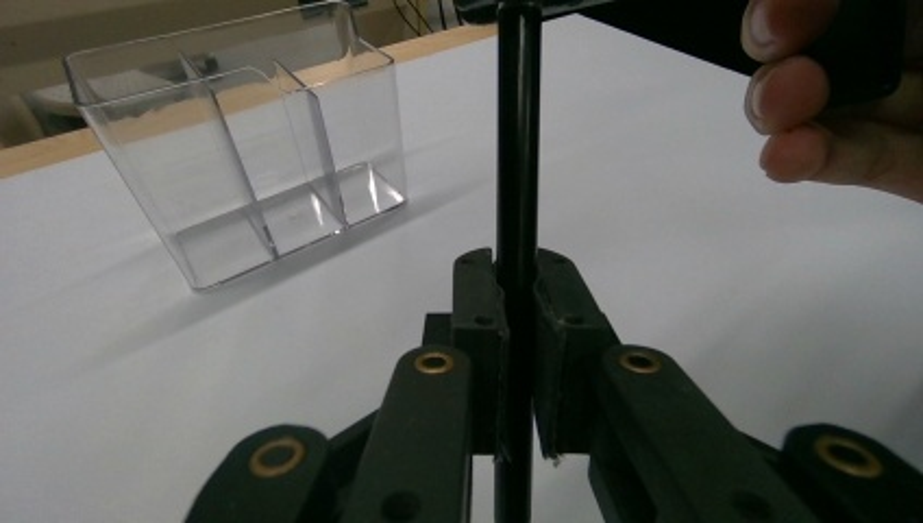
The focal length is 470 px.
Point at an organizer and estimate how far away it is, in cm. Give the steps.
Pixel: (242, 114)
Edge pixels: (123, 174), (398, 117)
Size in the image = √((398 - 123)² + (174 - 117)²) = 281 px
True size ≈ 12.4 cm
Depth = focal length · true size / size in the image = 470 · 12.4 / 281 = 20.7 cm
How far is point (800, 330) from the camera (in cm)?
21.4
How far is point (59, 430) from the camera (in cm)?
18.5
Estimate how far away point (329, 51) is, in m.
0.259
